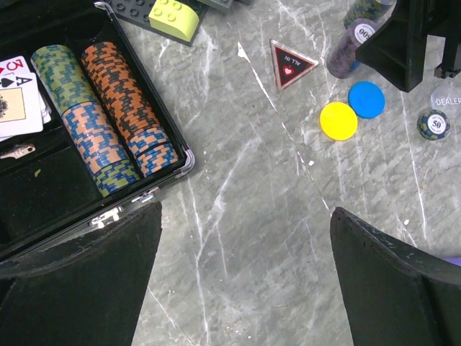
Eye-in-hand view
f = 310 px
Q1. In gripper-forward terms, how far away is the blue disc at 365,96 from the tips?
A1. 25.3 centimeters more.

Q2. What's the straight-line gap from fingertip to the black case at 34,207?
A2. Around 27.4 centimeters to the black case at 34,207.

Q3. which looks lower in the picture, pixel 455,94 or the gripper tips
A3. The gripper tips are lower in the picture.

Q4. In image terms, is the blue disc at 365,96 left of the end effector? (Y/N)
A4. N

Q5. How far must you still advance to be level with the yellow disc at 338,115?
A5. Close to 22.5 centimeters.

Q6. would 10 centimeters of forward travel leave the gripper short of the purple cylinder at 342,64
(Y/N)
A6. Y

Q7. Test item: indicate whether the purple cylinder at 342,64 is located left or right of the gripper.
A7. My answer: right.

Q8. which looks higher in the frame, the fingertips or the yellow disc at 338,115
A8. In the frame, the yellow disc at 338,115 appears higher than the fingertips.

